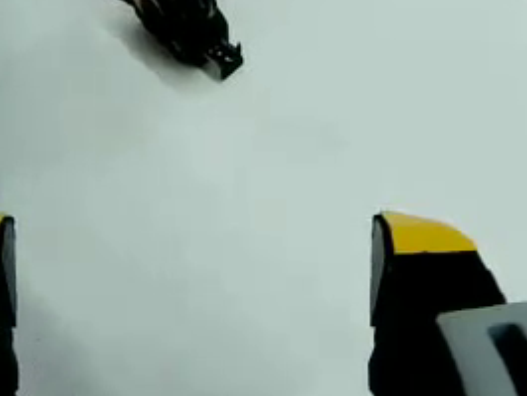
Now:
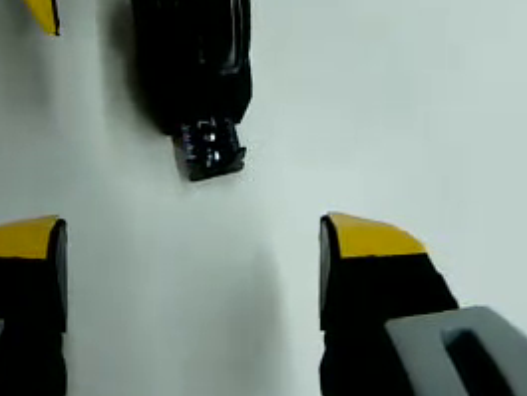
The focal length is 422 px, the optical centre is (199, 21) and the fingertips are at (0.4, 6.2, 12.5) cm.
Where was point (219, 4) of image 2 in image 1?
out of view
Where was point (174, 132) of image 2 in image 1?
[200, 63]
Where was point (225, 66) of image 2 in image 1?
[209, 13]
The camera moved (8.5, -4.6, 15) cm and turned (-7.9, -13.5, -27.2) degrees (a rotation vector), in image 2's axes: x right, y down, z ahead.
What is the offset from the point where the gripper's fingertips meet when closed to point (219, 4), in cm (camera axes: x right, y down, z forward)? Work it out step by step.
In image 1: out of view, so can't triangulate
Depth by eye ≈ 15.3 cm
Right of the camera = (x - centre x) · depth / focal length = (219 - 199) · 15.3 / 422 = 0.7 cm
Down from the camera = (y - centre y) · depth / focal length = (4 - 21) · 15.3 / 422 = -0.6 cm
Offset = (right, down, depth) - fingertips = (0.7, -0.6, 15.3) - (0.4, 6.2, 12.5) = (0.3, -6.8, 2.8) cm
Is that point where the fingertips would close? no
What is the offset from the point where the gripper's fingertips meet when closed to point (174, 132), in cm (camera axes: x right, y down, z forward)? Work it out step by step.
In image 1: (200, 63)
Lens distortion: small
Corrected for the turn = (200, 63) rotated by (7.9, 13.5, 27.2) degrees = (291, 26)
Shift in x = 291 - 174 = 117 px
Pixels from centre = 291 - 199 = 92 px
Depth = (focal length · move right - pixels from centre · move ahead) / shift = (422 · 8.5 - 92 · 15) / 117 = (3587 - 1380) / 117 = 2207 / 117 = 18.9 cm
Right of the camera ≈ -1.2 cm
Down from the camera ≈ 5.1 cm
Offset = (right, down, depth) - fingertips = (-1.2, 5.1, 18.9) - (0.4, 6.2, 12.5) = (-1.6, -1.1, 6.4) cm
Is that point where the fingertips would close? no
